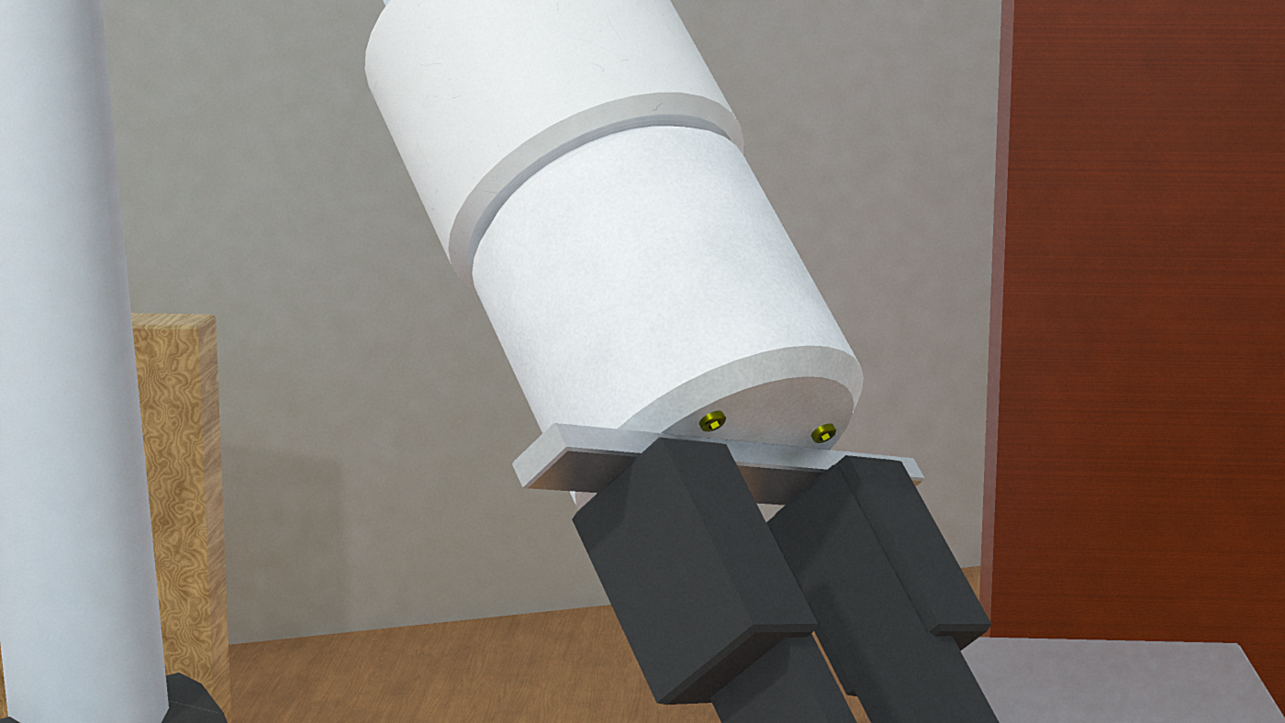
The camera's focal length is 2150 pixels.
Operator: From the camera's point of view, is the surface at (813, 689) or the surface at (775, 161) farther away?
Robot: the surface at (775, 161)
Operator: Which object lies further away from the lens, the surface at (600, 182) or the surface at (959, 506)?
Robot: the surface at (959, 506)
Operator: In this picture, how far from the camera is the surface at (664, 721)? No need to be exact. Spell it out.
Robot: two hundred ninety-one centimetres
